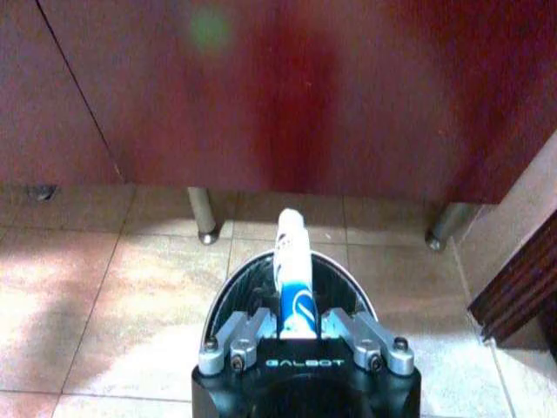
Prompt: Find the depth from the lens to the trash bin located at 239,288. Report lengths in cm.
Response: The depth is 40.0 centimetres.

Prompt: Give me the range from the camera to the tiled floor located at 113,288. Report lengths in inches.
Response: Roughly 27.4 inches from the viewpoint.

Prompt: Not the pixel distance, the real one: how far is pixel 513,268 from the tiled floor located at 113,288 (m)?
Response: I'd say 0.863 metres.

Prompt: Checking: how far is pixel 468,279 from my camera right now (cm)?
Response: Close to 65.8 centimetres.

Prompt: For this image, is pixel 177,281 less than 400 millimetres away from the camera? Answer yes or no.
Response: no

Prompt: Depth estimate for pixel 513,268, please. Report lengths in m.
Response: Around 0.512 metres.

